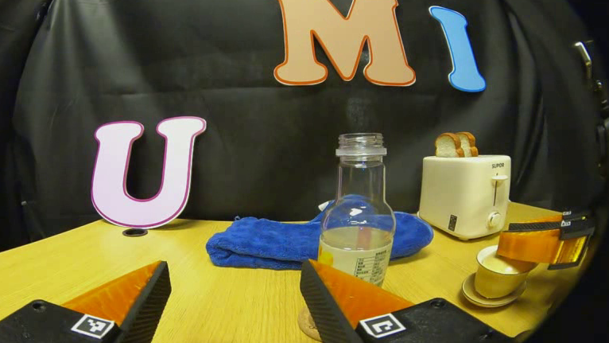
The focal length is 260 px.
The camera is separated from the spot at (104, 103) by 0.481 metres.
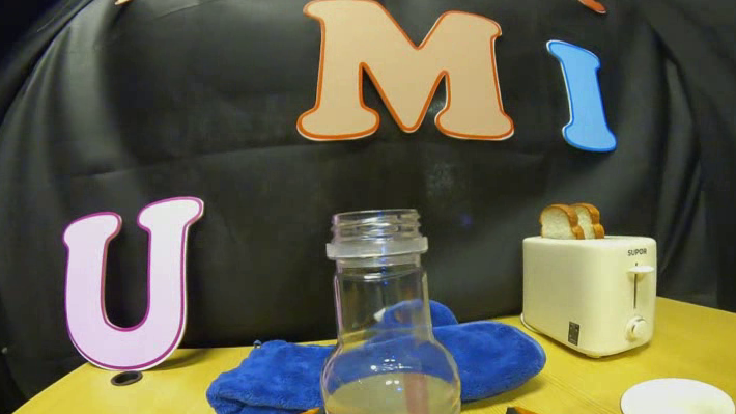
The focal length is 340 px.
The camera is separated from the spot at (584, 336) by 0.290 metres.
